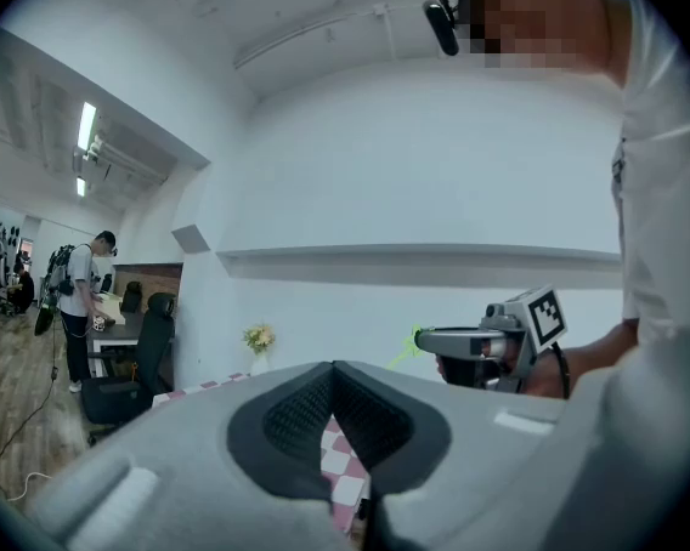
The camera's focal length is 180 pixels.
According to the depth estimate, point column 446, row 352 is 19.7 cm from the camera.
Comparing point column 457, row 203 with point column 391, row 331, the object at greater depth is point column 391, row 331.
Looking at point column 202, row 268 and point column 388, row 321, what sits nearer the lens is point column 388, row 321.
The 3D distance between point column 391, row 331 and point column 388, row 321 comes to 5.4 cm.
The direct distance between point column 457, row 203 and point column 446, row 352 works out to 71.4 cm.
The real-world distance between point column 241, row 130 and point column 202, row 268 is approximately 125.4 cm.
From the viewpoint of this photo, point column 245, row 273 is 115.5 cm away.
